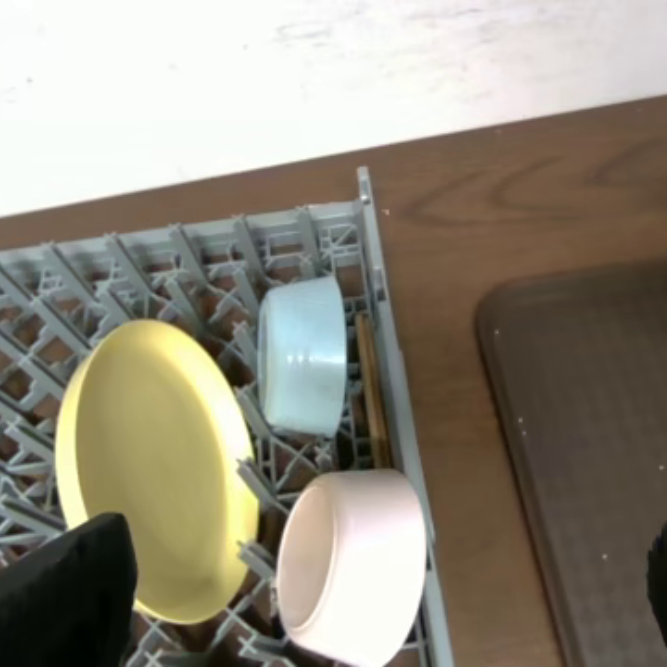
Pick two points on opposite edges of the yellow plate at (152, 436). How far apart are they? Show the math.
Physical span ≈ 17.9 cm
Edges: (140, 321), (169, 619)
Span in the image = √((169 − 140)² + (619 − 321)²) = 299 px
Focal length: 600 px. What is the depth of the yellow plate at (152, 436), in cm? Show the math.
Depth = focal length × physical span / span in the image = 600 × 17.9 / 299 = 35.9 cm
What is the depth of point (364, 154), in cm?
65.6
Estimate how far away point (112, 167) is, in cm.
61.4
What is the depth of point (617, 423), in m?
0.487
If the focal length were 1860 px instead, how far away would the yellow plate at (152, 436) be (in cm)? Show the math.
Depth = focal length × physical span / span in the image = 1860 × 17.9 / 299 = 111.4 cm
